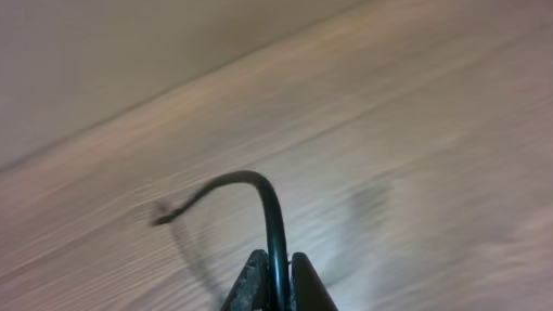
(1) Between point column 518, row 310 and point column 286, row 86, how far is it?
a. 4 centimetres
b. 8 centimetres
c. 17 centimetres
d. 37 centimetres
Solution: d
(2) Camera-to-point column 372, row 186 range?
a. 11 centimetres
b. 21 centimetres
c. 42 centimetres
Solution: c
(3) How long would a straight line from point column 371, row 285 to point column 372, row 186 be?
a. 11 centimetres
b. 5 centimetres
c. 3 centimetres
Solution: a
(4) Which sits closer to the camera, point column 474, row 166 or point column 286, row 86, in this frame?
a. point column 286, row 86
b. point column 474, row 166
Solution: b
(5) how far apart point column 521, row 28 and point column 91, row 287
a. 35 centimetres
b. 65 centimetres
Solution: b
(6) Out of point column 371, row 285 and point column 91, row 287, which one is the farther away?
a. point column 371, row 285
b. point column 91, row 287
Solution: b
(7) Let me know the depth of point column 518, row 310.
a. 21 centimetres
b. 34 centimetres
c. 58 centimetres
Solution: b
